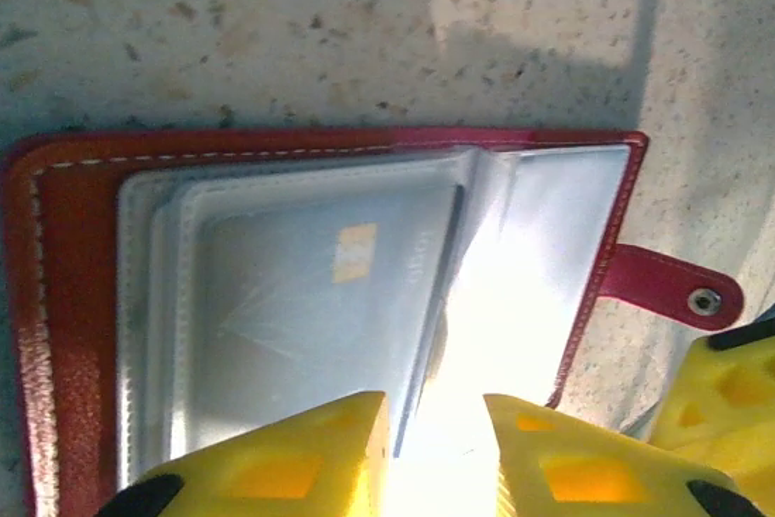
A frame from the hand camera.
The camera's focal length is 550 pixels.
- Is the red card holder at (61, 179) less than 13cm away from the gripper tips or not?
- yep
